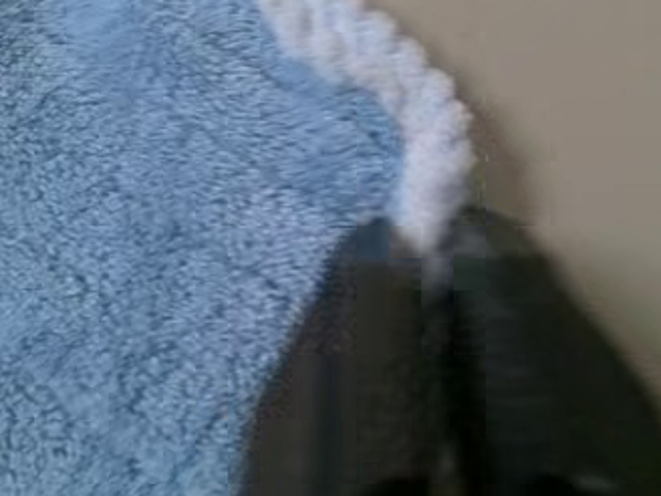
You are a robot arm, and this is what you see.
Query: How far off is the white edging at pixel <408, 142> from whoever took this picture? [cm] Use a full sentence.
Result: The distance from the camera to the white edging at pixel <408, 142> is 9.9 cm.
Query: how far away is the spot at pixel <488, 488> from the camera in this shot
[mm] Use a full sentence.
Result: From where the picture was taken, the spot at pixel <488, 488> is about 66 mm away.
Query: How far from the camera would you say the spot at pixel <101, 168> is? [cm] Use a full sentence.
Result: The spot at pixel <101, 168> lies at roughly 11.0 cm from the camera.
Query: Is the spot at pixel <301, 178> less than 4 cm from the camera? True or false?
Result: false
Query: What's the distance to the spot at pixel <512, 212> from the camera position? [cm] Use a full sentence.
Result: The camera is separated from the spot at pixel <512, 212> by 10.2 cm.
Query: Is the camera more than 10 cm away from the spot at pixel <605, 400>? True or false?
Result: false
